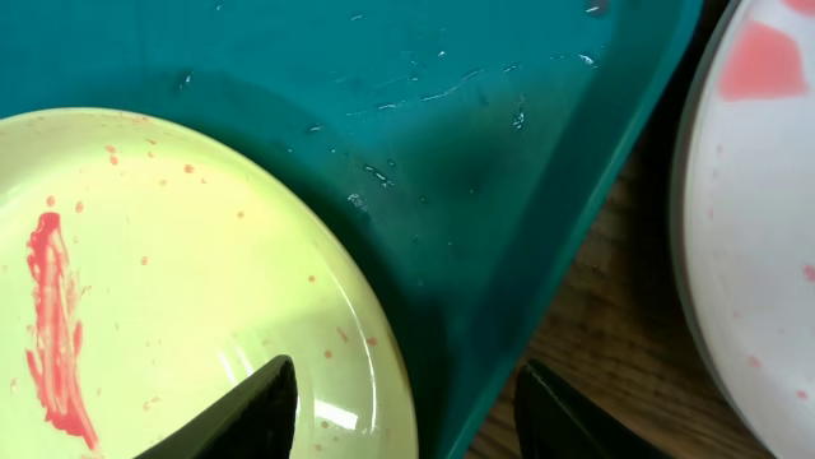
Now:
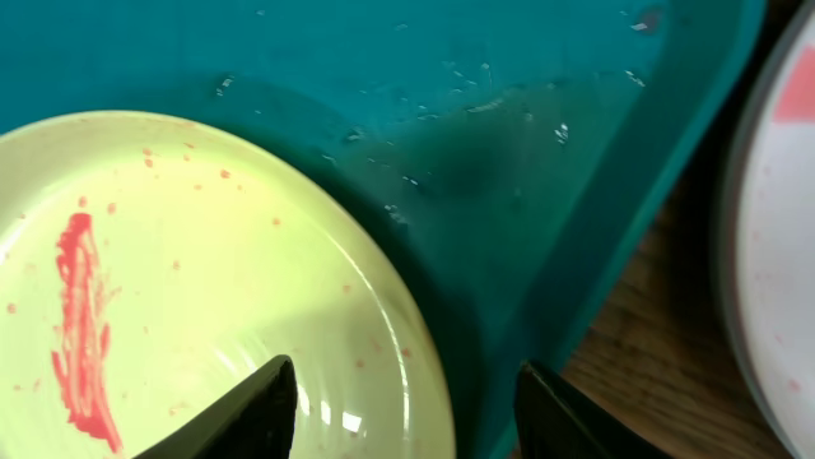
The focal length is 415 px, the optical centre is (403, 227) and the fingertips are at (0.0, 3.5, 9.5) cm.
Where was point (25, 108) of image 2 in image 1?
out of view
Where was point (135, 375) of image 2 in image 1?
[107, 372]
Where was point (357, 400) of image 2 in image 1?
[326, 389]
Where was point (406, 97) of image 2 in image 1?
[364, 87]
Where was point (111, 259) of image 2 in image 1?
[80, 257]
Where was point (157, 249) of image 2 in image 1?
[126, 246]
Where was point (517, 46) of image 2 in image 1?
[472, 33]
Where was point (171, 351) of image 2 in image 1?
[140, 346]
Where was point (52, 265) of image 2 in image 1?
[24, 265]
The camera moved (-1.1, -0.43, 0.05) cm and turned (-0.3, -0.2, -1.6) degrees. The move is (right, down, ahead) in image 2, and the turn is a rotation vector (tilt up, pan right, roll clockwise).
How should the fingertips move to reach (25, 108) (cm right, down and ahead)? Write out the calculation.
In image 1: out of view, so can't triangulate
Estimated depth ≈ 13.8 cm
Right of the camera = (x - centre x) · depth / focal length = (25 - 403) · 13.8 / 415 = -12.6 cm
Down from the camera = (y - centre y) · depth / focal length = (108 - 227) · 13.8 / 415 = -4.0 cm
From the fingertips = (right, down, depth) - fingertips = (-12.6, -4.0, 13.8) - (0.0, 3.5, 9.5) = (-12.6, -7.5, 4.3) cm
Between the fingers? no
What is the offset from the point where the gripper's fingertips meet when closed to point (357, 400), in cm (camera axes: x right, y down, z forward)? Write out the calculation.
In image 1: (326, 389)
Lens distortion: small
Corrected for the turn = (326, 389) rotated by (0.3, 0.2, 1.6) degrees = (323, 384)
Shift in x = 323 - 357 = -34 px
Pixels from centre = 323 - 403 = -80 px
Depth = (focal length · move right - pixels from centre · move ahead) / shift = (415 · (-1.1) - (-80) · 0.05) / (-34) = (-456.5 - (-4)) / (-34) = -452.5 / (-34) = 13.3 cm
Right of the camera = (x - centre x) · depth / focal length = (357 - 403) · 13.3 / 415 = -1.5 cm
Down from the camera = (y - centre y) · depth / focal length = (400 - 227) · 13.3 / 415 = 5.5 cm
From the fingertips = (right, down, depth) - fingertips = (-1.5, 5.5, 13.3) - (0.0, 3.5, 9.5) = (-1.5, 2.0, 3.8) cm
Between the fingers? no
